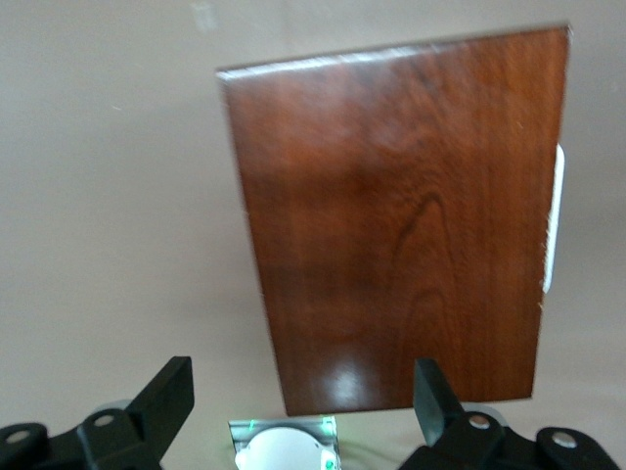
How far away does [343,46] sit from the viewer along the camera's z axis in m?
0.461

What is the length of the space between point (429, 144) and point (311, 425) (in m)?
0.561

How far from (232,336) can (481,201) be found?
0.447 metres

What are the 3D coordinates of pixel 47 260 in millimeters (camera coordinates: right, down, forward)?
(-412, 33, 576)

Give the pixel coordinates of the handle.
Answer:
[556, 220]

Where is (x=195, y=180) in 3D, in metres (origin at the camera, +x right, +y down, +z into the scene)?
(-0.168, -0.081, 0.525)

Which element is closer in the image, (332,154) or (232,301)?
(332,154)

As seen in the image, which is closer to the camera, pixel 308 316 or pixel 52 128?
pixel 308 316

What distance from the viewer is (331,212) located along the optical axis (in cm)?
32.2

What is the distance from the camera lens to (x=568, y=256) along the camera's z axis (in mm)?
547

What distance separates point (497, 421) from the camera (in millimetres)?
106

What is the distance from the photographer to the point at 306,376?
0.384 metres

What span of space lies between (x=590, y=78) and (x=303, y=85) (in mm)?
398

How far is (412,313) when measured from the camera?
35.6 centimetres

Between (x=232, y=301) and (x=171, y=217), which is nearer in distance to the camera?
(x=171, y=217)

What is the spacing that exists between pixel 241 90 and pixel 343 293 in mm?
193

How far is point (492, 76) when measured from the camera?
28.2cm

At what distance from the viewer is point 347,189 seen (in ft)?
1.031
